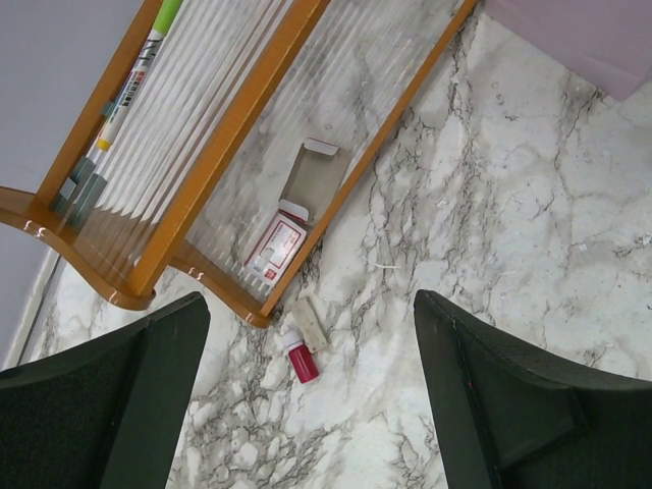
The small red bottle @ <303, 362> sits 0.39 m from the camera.
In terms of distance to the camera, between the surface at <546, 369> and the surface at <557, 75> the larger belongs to the surface at <557, 75>.
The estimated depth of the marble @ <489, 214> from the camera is 0.36 m.
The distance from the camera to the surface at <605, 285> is 0.33 m.
